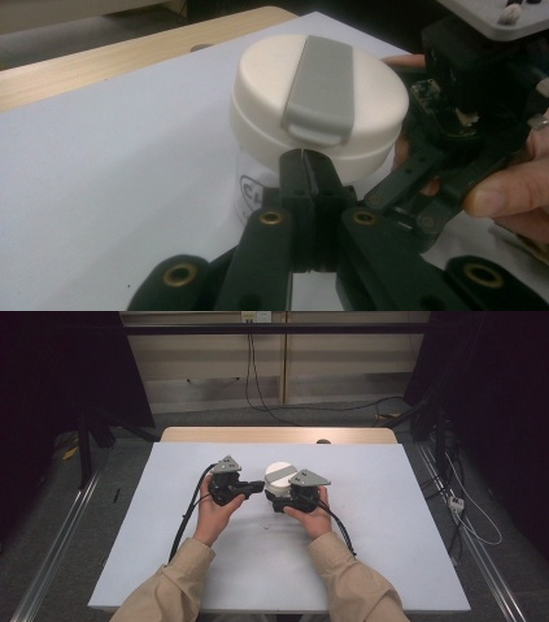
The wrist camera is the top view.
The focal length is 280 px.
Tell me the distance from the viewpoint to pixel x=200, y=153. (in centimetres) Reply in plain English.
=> Seen from the camera, pixel x=200, y=153 lies at a depth of 23.8 cm.
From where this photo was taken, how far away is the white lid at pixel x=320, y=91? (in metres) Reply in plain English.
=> The white lid at pixel x=320, y=91 appears at a camera distance of 0.113 m.
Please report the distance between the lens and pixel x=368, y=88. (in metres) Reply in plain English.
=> The z-distance from the camera to pixel x=368, y=88 is 0.124 m.
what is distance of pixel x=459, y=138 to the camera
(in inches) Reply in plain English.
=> Looking through the camera, pixel x=459, y=138 is about 5.1 in away.
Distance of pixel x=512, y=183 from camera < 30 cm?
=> Yes.
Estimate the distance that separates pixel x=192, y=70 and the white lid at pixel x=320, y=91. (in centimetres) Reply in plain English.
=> In the real scene, pixel x=192, y=70 and the white lid at pixel x=320, y=91 are separated by 24.9 cm, point to point.
